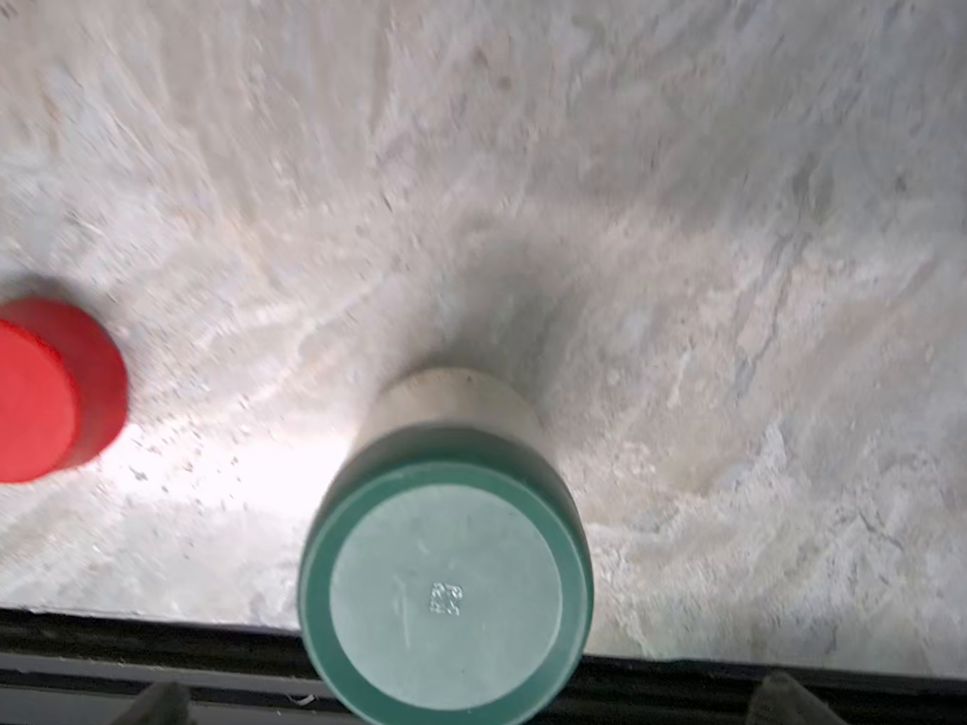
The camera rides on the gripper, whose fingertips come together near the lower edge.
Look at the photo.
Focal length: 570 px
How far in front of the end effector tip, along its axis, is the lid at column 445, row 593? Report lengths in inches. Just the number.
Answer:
2.0
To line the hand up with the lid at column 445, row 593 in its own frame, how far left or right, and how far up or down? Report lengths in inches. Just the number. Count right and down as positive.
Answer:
[-0.2, 1.1]
